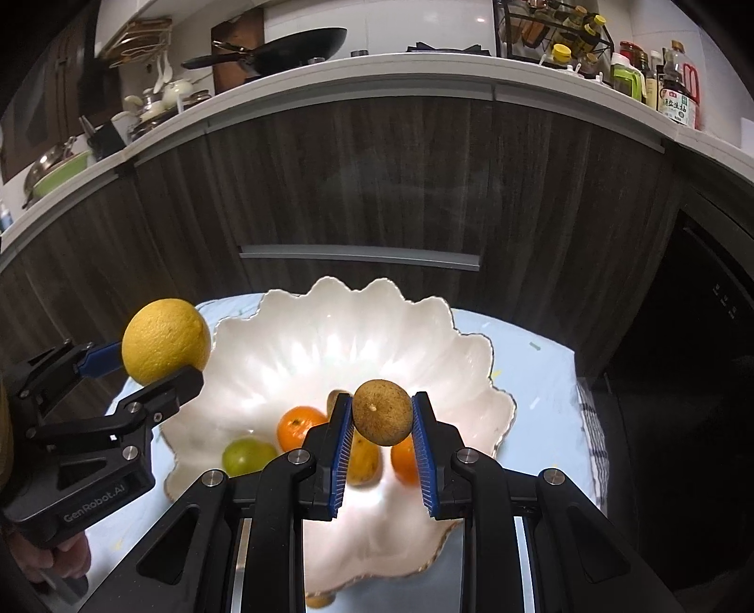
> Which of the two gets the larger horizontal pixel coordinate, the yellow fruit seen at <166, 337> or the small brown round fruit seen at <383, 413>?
the small brown round fruit
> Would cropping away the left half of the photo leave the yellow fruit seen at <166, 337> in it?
no
